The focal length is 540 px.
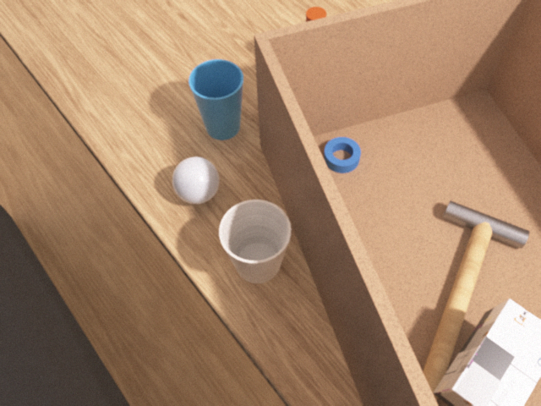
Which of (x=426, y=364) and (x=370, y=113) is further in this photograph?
(x=370, y=113)

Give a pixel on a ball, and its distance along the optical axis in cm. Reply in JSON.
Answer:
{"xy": [195, 180], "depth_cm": 73.8}

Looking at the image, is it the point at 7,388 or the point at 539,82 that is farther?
the point at 539,82

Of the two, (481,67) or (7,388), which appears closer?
(7,388)

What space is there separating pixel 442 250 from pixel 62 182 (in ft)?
4.562

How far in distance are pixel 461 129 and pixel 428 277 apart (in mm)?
263

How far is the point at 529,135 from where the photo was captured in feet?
2.677

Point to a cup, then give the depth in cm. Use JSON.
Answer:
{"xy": [216, 85], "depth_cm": 82.8}

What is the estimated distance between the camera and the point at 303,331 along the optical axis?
0.689 metres

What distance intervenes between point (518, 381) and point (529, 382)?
0.011 m

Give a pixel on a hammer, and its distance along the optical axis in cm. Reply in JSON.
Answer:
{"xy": [466, 281], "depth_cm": 69.0}

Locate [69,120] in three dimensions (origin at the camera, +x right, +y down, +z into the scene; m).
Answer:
(-0.325, -0.134, 0.876)

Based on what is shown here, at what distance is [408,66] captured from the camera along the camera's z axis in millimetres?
778

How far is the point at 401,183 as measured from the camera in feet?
2.619

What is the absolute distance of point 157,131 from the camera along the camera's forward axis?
0.861 metres

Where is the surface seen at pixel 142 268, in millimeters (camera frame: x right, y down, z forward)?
(-382, 195, 1610)

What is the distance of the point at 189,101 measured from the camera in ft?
2.927

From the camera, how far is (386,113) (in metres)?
0.858

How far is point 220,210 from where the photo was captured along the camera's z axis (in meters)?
0.784

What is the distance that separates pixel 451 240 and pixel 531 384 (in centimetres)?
23.9
